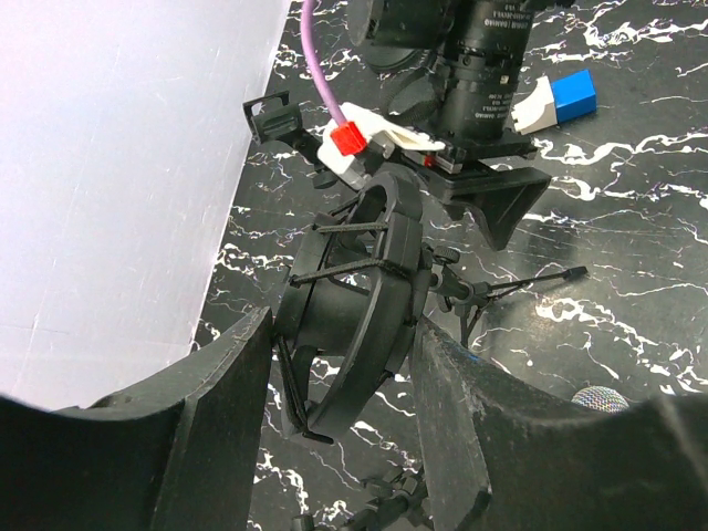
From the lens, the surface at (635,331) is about 41 centimeters away.
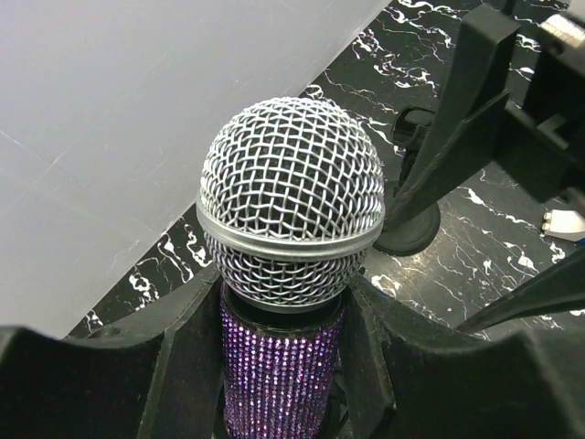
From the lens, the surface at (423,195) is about 20 centimeters away.
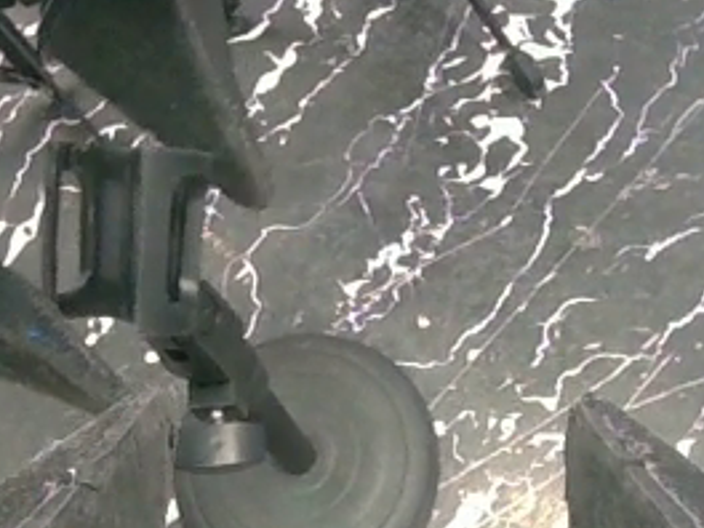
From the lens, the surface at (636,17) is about 51 centimeters away.
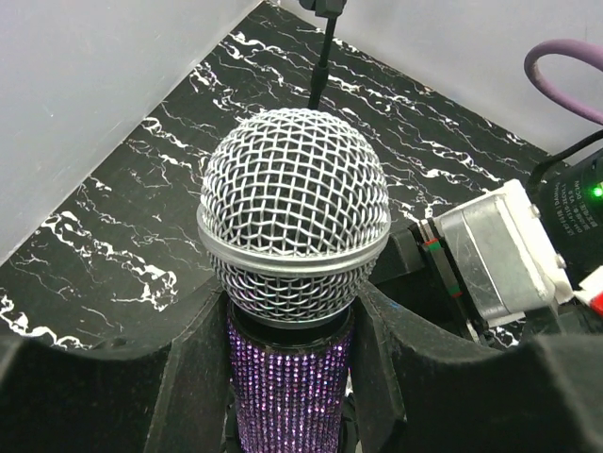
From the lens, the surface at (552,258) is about 13 centimeters away.
